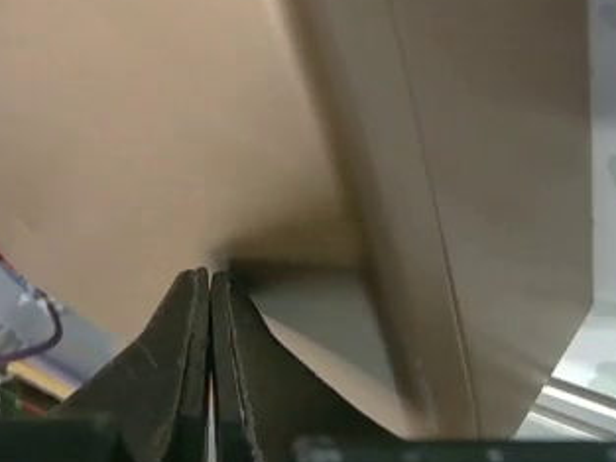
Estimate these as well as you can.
| camera-nearest of the spot at (585, 36) and the spot at (313, 172) | the spot at (313, 172) |
| the spot at (321, 166)-the spot at (24, 59) closer to camera | the spot at (321, 166) |
| the spot at (219, 376) depth | 9.4 centimetres |
| the spot at (219, 172) range from camera | 11.2 centimetres |
| the spot at (24, 59)–the spot at (219, 376) distance | 6.9 centimetres |
| the spot at (308, 211) camera range | 10.4 centimetres |
